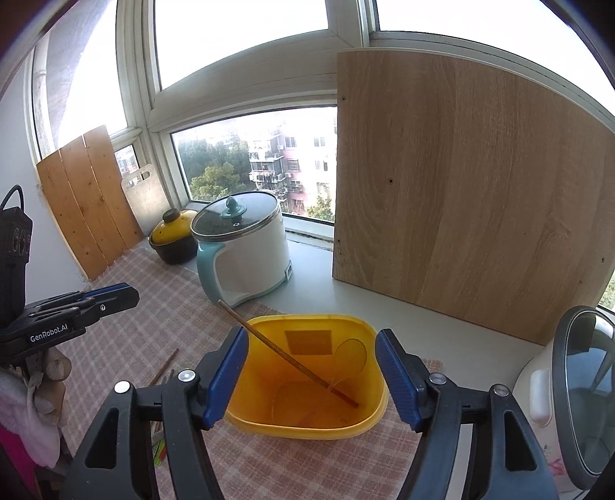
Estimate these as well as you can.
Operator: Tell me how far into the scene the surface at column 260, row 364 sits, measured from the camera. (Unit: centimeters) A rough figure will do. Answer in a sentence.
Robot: The surface at column 260, row 364 sits 26 centimetres from the camera.
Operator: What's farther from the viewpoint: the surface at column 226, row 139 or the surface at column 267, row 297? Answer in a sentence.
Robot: Between the surface at column 226, row 139 and the surface at column 267, row 297, the greater distance from the camera belongs to the surface at column 226, row 139.
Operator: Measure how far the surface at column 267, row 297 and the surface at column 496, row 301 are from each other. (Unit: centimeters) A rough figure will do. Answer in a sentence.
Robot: As the crow flies, the surface at column 267, row 297 to the surface at column 496, row 301 is 42 centimetres.
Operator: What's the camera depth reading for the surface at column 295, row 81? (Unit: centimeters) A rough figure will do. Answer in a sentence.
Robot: The surface at column 295, row 81 has a depth from the camera of 32 centimetres.
